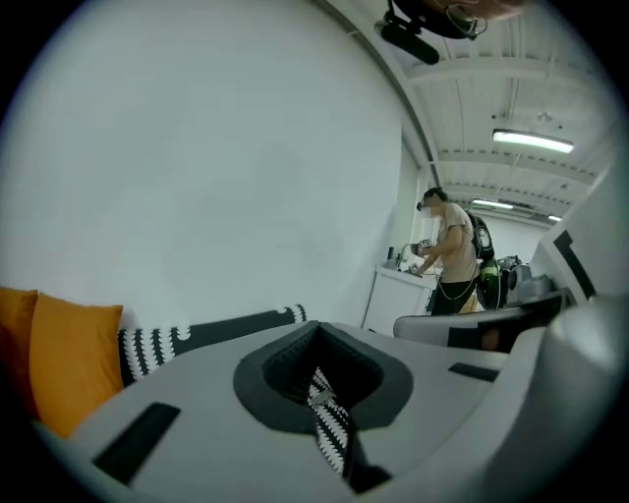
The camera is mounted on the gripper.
**Which is the more distant of the point at (376, 232) and the point at (199, 285)?
a: the point at (376, 232)
b: the point at (199, 285)**
a: the point at (376, 232)

**How much extra depth does the point at (407, 286) have over the point at (265, 199)?
a: 32.6 centimeters
b: 51.2 centimeters
c: 20.7 centimeters
d: 13.2 centimeters**
b: 51.2 centimeters

**i need the depth for the point at (286, 138)
a: 23.4 centimeters
b: 49.7 centimeters
c: 105.6 centimeters**
b: 49.7 centimeters

**Which is nearer in depth, the point at (283, 290) or the point at (256, 241)?
a: the point at (283, 290)
b: the point at (256, 241)**
b: the point at (256, 241)

**Distance from the point at (407, 286) to the point at (376, 232)?
a: 5.5 centimeters
b: 23.5 centimeters
c: 48.4 centimeters
d: 11.4 centimeters**
c: 48.4 centimeters

